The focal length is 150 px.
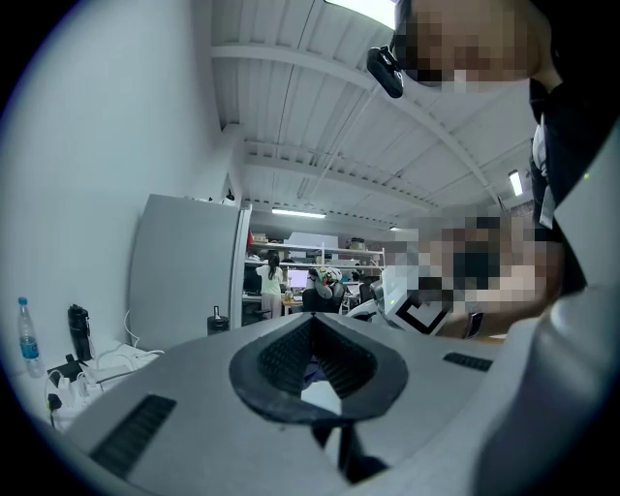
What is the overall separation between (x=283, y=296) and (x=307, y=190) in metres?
2.15

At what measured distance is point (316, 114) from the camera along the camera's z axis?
4.514 ft

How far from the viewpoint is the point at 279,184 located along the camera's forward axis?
276.3 cm

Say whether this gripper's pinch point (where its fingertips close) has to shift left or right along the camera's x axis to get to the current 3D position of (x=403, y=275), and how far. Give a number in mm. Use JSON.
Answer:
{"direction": "right", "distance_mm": 97}

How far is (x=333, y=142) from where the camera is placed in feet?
5.81

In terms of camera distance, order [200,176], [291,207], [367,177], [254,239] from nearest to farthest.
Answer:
[200,176] → [367,177] → [254,239] → [291,207]

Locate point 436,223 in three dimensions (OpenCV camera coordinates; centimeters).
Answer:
(364.0, -56.9, 343.3)

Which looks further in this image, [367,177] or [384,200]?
[384,200]

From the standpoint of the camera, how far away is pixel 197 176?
1063 millimetres

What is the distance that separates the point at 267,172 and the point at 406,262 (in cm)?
273.2

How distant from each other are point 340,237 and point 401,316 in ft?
13.88

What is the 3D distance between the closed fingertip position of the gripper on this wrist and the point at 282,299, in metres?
2.39

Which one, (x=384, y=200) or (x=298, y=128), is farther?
(x=384, y=200)

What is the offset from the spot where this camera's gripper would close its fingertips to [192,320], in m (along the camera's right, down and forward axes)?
(-0.525, 0.287, 0.386)

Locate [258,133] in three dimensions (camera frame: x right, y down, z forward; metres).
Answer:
(-0.683, -1.449, 1.602)

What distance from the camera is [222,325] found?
388mm

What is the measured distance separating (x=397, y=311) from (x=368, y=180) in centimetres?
287.1

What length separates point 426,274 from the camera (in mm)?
119

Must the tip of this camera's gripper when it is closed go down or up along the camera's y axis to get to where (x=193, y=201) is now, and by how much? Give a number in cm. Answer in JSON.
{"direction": "up", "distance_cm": 26.0}

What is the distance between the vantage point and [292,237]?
3.98 metres

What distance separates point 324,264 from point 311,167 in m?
2.21

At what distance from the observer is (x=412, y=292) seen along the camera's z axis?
0.12 meters

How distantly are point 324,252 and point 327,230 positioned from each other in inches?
32.32

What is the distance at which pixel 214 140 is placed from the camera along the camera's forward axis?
120.4 centimetres

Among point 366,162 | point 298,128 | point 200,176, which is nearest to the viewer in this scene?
point 200,176

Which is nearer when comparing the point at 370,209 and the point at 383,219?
the point at 370,209

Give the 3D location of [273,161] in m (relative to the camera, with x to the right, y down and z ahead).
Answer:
(-0.558, -1.255, 2.040)
